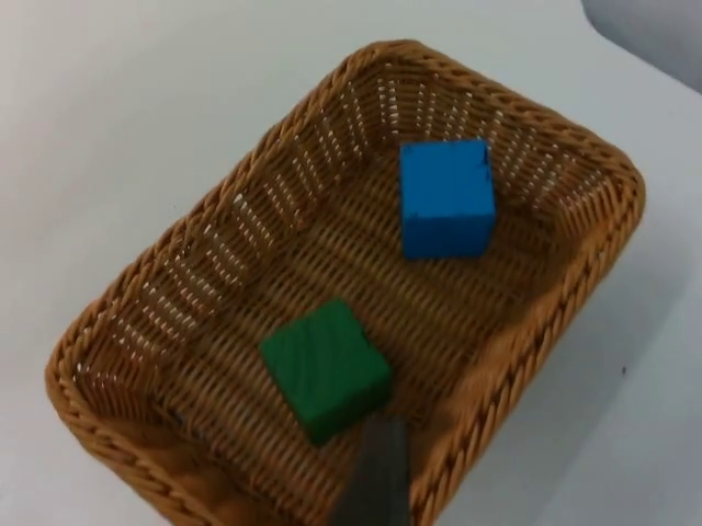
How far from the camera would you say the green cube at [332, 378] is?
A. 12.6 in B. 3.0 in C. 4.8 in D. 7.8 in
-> A
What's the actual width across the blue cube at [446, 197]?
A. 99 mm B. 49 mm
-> B
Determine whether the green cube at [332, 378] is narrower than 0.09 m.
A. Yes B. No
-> A
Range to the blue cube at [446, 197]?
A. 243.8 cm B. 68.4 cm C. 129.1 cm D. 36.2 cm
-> D
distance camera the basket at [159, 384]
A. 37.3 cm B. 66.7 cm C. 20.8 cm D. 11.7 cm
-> A
